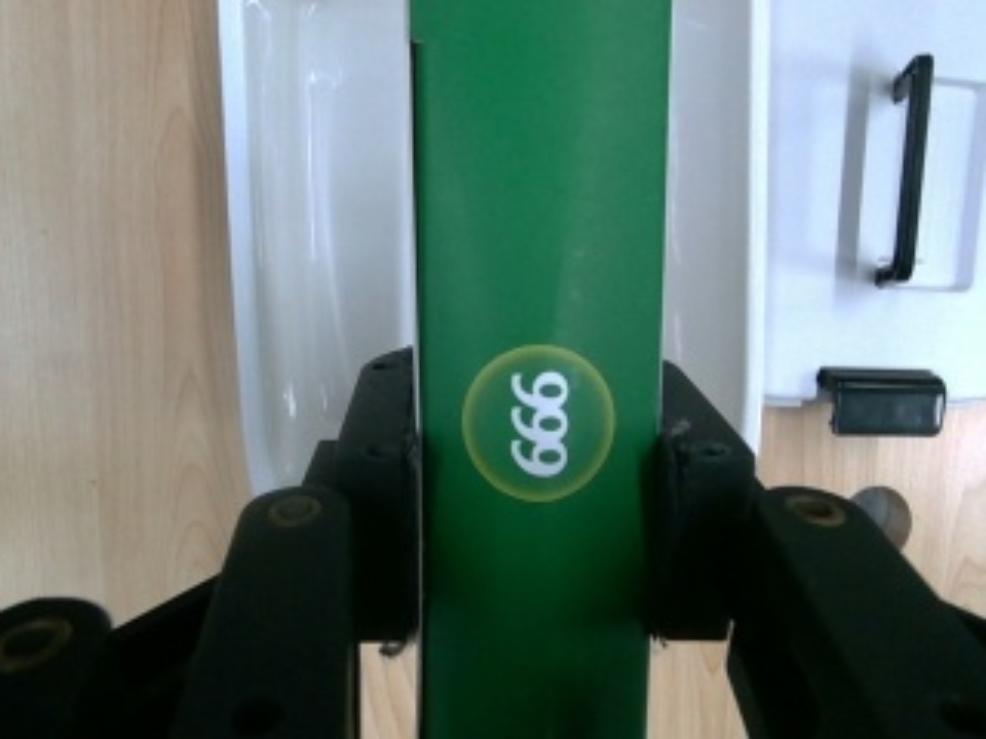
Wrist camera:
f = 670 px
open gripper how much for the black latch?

Somewhere near 34 mm.

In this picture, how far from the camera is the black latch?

Roughly 344 mm.

